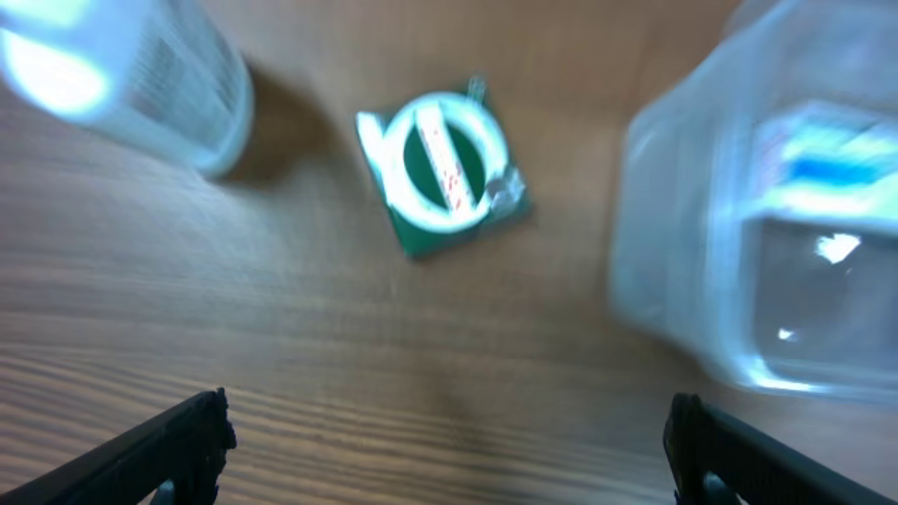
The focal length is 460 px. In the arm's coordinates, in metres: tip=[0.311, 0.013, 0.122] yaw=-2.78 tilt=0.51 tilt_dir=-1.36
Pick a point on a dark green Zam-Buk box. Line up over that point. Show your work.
Dark green Zam-Buk box: at (441, 160)
Where the gripper would land: (424, 333)
Offset right in the image ~ 0.005 m
Offset up in the image ~ 0.081 m
Image right, in the arm's axes = (cos(yaw), sin(yaw)) = (cos(-2.78), sin(-2.78)) = (-0.935, -0.354)
Image up, in the arm's axes = (-sin(yaw), cos(yaw)) = (0.354, -0.935)
Move = offset right * image right + offset up * image up = 0.005 * (-0.935, -0.354) + 0.081 * (0.354, -0.935) = (0.024, -0.078) m
Goal = tip + move = (0.311, 0.013) + (0.024, -0.078) = (0.335, -0.065) m
Distance to move = sqrt(0.024**2 + (-0.078)**2) = 0.082 m
Lined up before the move (within 0.02 m)? 0.082 >= 0.02, so no
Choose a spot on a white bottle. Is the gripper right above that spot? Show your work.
White bottle: at (126, 65)
Where the gripper would land: (424, 333)
Offset right in the image ~ -0.090 m
Offset up in the image ~ 0.089 m
Image right, in the arm's axes = (cos(yaw), sin(yaw)) = (cos(-2.78), sin(-2.78)) = (-0.935, -0.354)
Image up, in the arm's axes = (-sin(yaw), cos(yaw)) = (0.354, -0.935)
Move = offset right * image right + offset up * image up = -0.090 * (-0.935, -0.354) + 0.089 * (0.354, -0.935) = (0.116, -0.051) m
Goal = tip + move = (0.311, 0.013) + (0.116, -0.051) = (0.427, -0.038) m
Distance to move = sqrt(0.116**2 + (-0.051)**2) = 0.127 m
Lined up (within 0.02 m)? 0.127 >= 0.02, so no
